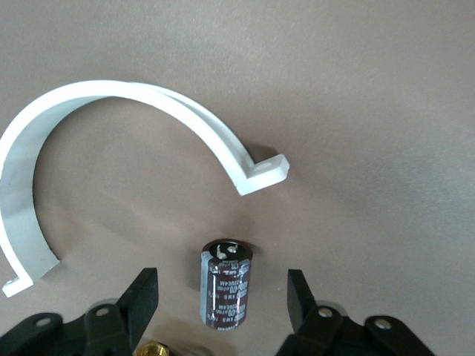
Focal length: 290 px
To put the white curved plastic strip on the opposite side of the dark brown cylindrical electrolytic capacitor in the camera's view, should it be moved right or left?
Right.
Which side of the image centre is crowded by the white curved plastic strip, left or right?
Left.
